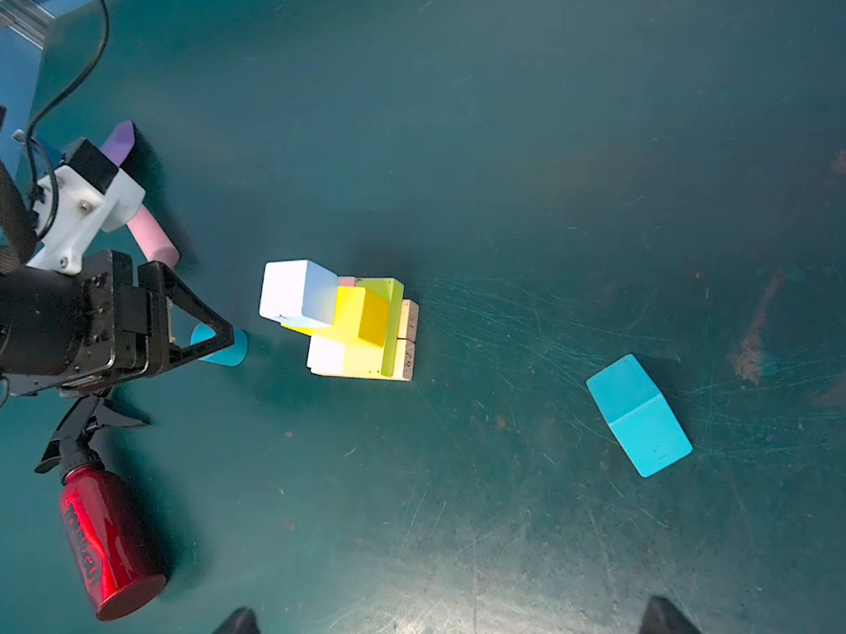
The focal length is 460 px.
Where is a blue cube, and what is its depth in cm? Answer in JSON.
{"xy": [632, 403], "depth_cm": 23.5}
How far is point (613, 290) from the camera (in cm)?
27.3
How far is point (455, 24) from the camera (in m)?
0.349
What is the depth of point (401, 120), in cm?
35.5
